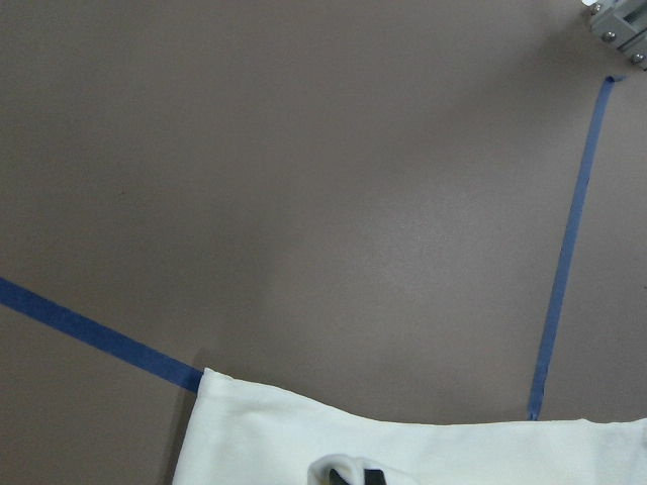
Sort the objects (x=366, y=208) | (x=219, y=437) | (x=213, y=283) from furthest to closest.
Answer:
(x=366, y=208), (x=213, y=283), (x=219, y=437)

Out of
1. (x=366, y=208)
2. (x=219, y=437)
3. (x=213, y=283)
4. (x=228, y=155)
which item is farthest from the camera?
(x=366, y=208)

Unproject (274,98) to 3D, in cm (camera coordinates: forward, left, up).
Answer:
(27.7, 2.9, 8.7)

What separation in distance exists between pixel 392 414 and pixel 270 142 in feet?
0.54

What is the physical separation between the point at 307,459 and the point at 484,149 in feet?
0.75

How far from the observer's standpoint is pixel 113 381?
8.32 inches

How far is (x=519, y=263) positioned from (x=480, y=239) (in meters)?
0.03

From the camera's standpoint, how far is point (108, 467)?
20.1 centimetres

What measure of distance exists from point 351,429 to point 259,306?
78 mm

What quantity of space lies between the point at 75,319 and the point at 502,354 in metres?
0.24

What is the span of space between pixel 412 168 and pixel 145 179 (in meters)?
0.16

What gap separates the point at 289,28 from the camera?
11.54 inches

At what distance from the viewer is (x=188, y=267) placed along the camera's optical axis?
0.774 ft

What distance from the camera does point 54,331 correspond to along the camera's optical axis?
20.9cm

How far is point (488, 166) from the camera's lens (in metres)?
0.32

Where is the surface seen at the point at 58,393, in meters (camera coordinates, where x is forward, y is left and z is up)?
(0.203, 0.115, -0.064)

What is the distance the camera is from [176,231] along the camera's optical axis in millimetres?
238

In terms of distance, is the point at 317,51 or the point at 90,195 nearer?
the point at 90,195

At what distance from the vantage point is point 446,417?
26.1 cm

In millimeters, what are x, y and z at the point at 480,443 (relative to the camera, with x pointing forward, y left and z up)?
(262, -87, -110)

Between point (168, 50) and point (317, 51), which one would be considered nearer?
point (168, 50)

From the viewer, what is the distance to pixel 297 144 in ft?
0.90

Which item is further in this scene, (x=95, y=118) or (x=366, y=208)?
(x=366, y=208)
